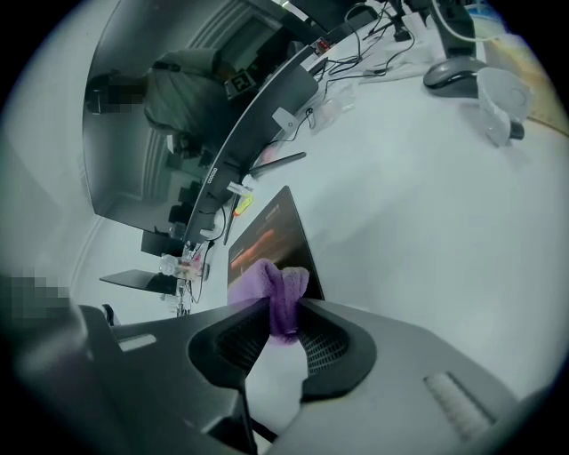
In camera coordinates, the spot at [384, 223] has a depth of 4 inches.
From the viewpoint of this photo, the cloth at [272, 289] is 4 inches away.
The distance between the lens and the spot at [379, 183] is 4 inches.
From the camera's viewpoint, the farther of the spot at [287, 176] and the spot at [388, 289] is the spot at [287, 176].
